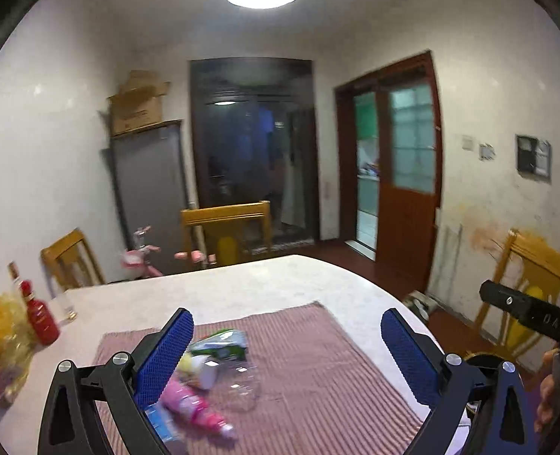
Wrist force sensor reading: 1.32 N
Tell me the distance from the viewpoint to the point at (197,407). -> 0.25 metres.
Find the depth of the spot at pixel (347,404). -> 0.28 metres.
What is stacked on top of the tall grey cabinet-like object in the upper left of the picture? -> Brown cardboard boxes are stacked there.
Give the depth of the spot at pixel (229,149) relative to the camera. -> 2.63 metres.
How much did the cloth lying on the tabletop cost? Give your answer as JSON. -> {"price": null, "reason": "The price of the cloth can't be told from the photo."}
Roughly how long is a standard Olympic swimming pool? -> A standard Olympic swimming pool is 50 metres long.
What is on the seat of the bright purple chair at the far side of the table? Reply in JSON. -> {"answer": null, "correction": "The chair at the far side of the table is not purple; it is a yellowish-brown wood colour."}
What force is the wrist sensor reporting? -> 1.32 N
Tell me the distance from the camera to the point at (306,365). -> 0.38 metres.
